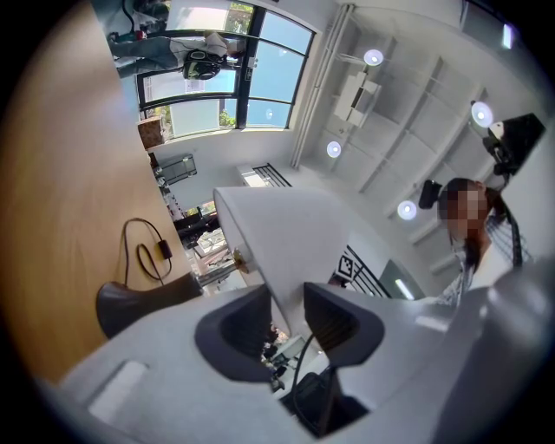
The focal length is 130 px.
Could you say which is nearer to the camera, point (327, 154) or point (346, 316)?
point (346, 316)

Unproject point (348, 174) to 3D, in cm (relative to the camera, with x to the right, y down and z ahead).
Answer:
(233.0, -161.7, 413.6)

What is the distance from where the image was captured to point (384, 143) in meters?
2.811

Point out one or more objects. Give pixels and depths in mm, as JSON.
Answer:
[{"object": "white shade", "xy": [287, 233], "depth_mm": 124}]

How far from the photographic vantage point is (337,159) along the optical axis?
165.81 inches

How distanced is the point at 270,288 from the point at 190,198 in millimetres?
4375

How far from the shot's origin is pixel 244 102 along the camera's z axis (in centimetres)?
258.1

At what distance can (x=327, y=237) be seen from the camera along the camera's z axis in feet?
0.470

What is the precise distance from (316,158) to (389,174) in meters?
2.769

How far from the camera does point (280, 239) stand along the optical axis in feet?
0.393

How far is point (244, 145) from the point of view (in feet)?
10.960

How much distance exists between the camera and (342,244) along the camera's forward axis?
0.524 ft

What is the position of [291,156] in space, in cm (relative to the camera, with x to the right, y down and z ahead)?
(39.6, -249.4, 473.0)

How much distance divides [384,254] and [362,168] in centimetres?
273.5

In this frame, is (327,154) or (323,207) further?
(327,154)

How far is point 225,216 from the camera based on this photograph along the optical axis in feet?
0.532

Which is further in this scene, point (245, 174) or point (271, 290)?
point (245, 174)

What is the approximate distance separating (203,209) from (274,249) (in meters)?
4.760
